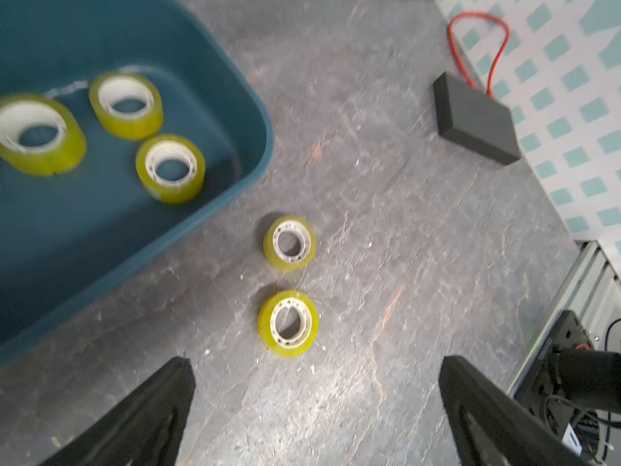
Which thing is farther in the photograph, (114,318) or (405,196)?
(405,196)

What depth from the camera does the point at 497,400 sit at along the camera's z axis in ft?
0.231

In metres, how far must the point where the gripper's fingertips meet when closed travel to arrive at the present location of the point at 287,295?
0.123

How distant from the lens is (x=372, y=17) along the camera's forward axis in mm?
399

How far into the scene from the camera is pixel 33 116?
0.594ft

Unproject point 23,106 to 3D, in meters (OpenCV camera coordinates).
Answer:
(-0.195, -0.080, 0.175)

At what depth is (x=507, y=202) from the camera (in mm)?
418

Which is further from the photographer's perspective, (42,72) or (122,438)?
(42,72)

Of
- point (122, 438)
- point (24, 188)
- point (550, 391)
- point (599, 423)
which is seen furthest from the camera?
point (599, 423)

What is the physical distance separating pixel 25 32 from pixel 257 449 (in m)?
0.309

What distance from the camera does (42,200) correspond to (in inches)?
7.09

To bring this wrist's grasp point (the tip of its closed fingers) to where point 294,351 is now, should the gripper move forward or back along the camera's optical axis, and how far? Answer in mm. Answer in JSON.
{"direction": "forward", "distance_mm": 111}

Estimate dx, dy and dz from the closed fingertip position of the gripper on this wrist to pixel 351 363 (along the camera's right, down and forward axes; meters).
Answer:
(0.038, 0.065, 0.147)

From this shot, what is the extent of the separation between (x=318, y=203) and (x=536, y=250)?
1.272ft

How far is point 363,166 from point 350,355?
0.643 feet

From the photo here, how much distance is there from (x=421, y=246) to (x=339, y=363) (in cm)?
16.5

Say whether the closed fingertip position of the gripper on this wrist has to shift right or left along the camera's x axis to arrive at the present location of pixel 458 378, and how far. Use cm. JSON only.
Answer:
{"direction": "right", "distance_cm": 4.7}

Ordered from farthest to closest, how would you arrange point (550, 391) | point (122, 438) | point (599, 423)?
point (599, 423) > point (550, 391) > point (122, 438)

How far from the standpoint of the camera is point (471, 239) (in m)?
0.358

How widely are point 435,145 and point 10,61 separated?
0.438 m

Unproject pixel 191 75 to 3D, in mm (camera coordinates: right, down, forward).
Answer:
(-102, -126, 220)

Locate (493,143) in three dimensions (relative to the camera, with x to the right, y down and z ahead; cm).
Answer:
(28.7, -13.1, 40.1)

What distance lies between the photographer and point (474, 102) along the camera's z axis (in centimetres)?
40.9

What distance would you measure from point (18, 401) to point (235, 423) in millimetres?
129

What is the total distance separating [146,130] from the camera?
213mm

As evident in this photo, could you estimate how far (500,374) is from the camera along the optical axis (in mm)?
315

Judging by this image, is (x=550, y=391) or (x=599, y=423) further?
(x=599, y=423)
